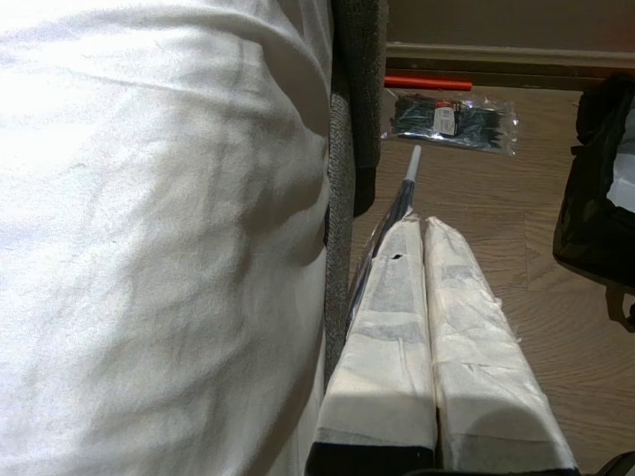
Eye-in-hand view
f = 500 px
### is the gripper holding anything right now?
no, nothing

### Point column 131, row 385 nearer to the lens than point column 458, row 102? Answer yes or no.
Yes

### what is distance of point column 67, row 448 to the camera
5.3 inches

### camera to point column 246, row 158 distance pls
8.2 inches

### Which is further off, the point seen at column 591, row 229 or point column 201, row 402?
The point seen at column 591, row 229

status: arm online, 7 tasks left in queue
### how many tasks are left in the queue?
there are 7 tasks left in the queue.

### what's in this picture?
a gripper with two fingers wrapped in pale tape is over a wooden floor beside a white-covered surface, with a clear plastic packet, a red stick-like object and a black bag on the floor.

